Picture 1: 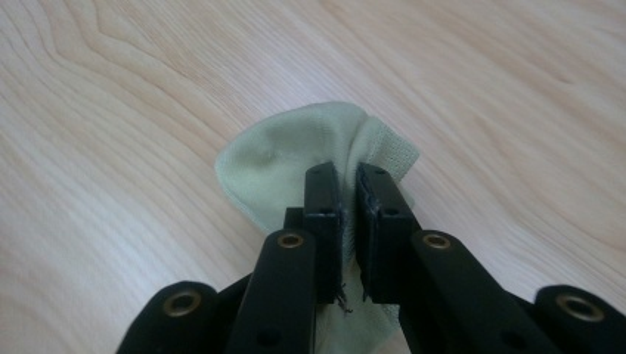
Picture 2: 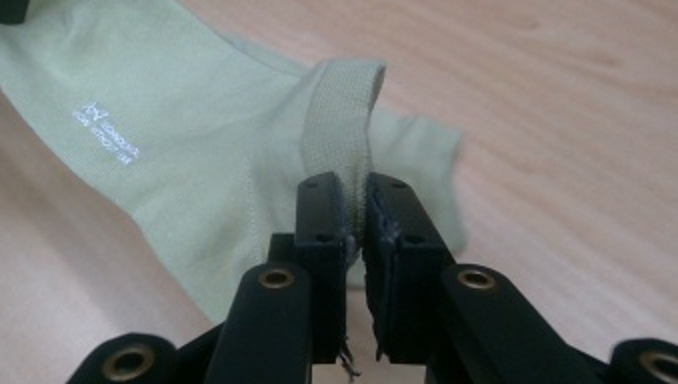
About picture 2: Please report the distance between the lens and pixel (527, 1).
0.286 meters
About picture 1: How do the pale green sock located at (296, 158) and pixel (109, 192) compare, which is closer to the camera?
the pale green sock located at (296, 158)
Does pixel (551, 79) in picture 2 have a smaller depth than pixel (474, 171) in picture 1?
nope
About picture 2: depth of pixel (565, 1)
0.286 meters
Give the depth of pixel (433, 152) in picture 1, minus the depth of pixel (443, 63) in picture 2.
-0.095 meters
